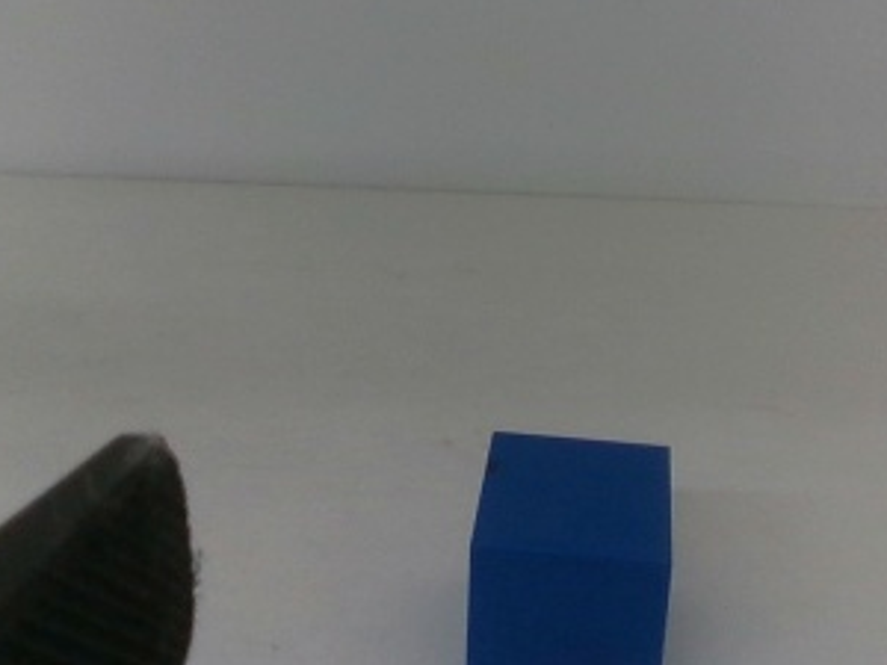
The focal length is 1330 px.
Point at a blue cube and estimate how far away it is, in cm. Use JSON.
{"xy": [572, 542], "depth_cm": 32.7}
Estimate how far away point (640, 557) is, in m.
0.324
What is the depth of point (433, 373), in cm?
50.6
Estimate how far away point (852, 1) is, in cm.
62.8
